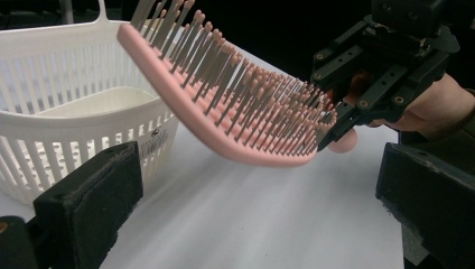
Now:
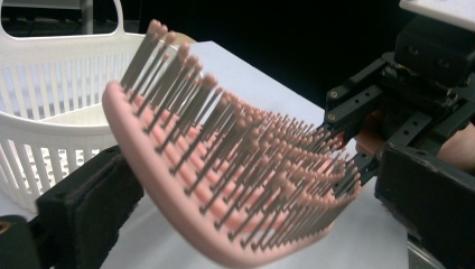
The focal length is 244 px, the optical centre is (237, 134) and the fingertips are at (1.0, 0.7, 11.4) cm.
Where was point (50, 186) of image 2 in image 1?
[49, 183]
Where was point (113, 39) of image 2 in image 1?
[97, 28]
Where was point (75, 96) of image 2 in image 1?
[64, 90]
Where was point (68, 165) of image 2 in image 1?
[65, 159]
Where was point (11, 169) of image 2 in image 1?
[7, 167]
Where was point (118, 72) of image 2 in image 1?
[105, 62]
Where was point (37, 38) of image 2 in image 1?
[17, 30]
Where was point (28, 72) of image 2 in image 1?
[12, 67]
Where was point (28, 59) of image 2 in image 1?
[10, 53]
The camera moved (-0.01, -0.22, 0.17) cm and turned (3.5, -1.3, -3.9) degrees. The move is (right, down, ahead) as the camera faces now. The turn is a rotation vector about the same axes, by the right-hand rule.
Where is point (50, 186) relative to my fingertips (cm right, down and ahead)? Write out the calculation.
Match in image 1: (49, 183)
Lens distortion: small
With the camera's turn undone = (49, 183) rotated by (-3.5, 1.3, 3.9) degrees = (52, 185)
Parallax in x = 52 - 50 = 2 px, too small to triangulate
Estimated depth ≈ 15.4 cm
Right of the camera = (x - centre x) * depth / focal length = (50 - 237) * 15.4 / 244 = -11.8 cm
Down from the camera = (y - centre y) * depth / focal length = (186 - 134) * 15.4 / 244 = 3.3 cm
Offset = (right, down, depth) - fingertips = (-11.8, 3.3, 15.4) - (1.0, 0.7, 11.4) = (-12.8, 2.6, 4.0) cm
Would closing now pinch that exact spot? no
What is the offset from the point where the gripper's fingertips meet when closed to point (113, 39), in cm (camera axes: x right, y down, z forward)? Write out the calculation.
Match in image 1: (97, 28)
Lens distortion: small
With the camera's turn undone = (97, 28) rotated by (-3.5, 1.3, 3.9) degrees = (114, 38)
Parallax in x = 114 - 113 = 1 px, too small to triangulate
Estimated depth ≈ 22.3 cm
Right of the camera = (x - centre x) * depth / focal length = (113 - 237) * 22.3 / 244 = -11.3 cm
Down from the camera = (y - centre y) * depth / focal length = (39 - 134) * 22.3 / 244 = -8.7 cm
Offset = (right, down, depth) - fingertips = (-11.3, -8.7, 22.3) - (1.0, 0.7, 11.4) = (-12.3, -9.4, 10.9) cm
Would closing now pinch that exact spot? no
